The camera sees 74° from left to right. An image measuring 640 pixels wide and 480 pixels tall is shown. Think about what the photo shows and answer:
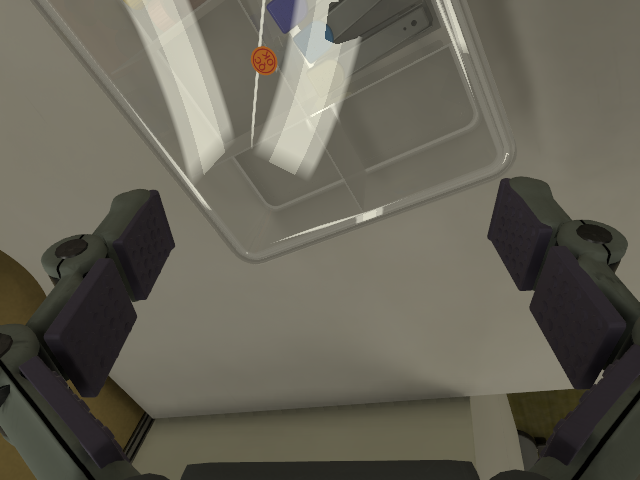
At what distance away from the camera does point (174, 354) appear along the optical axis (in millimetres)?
556

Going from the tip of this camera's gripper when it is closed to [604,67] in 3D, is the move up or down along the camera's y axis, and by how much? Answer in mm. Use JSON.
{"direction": "up", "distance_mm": 100}

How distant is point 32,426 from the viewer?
76 millimetres

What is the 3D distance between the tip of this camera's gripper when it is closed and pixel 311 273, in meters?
0.29

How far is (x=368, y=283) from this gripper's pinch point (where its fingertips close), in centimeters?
28.6

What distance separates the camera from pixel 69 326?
9.0 centimetres

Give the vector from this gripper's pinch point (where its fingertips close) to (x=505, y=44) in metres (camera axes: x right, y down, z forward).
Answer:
(0.116, -0.116, 0.133)

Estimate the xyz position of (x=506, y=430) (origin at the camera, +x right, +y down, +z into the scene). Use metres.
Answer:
(0.509, 0.520, 1.161)

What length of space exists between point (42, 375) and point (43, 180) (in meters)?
0.41

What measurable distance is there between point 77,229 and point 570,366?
0.47m

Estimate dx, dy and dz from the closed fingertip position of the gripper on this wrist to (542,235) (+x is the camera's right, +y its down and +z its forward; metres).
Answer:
(0.055, 0.008, -0.030)

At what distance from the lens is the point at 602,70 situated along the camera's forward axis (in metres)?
0.27

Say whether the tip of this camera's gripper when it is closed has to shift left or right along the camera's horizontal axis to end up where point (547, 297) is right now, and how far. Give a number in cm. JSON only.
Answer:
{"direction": "right", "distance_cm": 5.3}

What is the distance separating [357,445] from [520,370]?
8.02 inches

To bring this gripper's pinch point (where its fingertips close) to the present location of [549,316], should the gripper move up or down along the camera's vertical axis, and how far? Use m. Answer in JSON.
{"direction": "down", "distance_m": 0.028}

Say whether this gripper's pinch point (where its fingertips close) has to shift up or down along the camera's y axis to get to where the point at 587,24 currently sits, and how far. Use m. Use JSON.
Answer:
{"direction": "up", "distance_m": 0.122}

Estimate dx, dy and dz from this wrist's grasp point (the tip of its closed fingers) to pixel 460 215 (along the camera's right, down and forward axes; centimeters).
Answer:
(11.4, -1.1, 21.3)

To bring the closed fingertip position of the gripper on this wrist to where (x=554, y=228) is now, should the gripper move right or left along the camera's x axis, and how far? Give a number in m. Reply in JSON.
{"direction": "right", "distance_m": 0.058}

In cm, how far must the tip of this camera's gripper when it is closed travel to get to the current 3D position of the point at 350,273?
27.9

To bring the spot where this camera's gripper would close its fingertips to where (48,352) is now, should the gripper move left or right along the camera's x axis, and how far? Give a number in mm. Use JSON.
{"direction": "left", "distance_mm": 64}
